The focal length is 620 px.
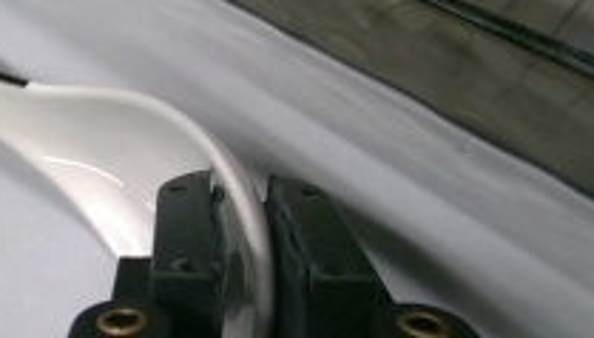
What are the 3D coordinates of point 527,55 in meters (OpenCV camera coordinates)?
(0.033, -0.016, 0.098)

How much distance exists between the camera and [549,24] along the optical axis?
136 millimetres

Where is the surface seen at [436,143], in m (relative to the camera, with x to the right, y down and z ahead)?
(0.026, -0.005, 0.126)

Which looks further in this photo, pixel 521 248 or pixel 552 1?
pixel 552 1

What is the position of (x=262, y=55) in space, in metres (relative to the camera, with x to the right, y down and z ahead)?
(-0.008, -0.025, 0.139)

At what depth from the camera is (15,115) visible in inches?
4.68

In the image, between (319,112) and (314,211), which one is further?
(319,112)

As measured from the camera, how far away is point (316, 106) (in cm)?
13.2

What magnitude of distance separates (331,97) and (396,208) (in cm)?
2.8

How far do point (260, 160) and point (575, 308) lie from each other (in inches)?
2.36

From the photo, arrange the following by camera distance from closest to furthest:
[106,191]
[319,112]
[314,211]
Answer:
[314,211] < [106,191] < [319,112]

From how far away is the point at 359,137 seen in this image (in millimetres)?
128

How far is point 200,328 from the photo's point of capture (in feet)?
0.232

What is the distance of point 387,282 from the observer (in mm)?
114

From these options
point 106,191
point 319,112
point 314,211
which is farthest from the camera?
point 319,112

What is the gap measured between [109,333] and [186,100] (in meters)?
0.080

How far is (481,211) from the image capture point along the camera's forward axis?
0.119 m

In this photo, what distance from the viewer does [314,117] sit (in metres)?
0.131

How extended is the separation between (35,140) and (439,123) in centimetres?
8.1

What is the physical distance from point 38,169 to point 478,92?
8.5 cm

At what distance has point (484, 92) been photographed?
112mm

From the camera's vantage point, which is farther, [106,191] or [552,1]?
[552,1]

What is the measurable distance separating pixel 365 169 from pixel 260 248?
4.1 cm
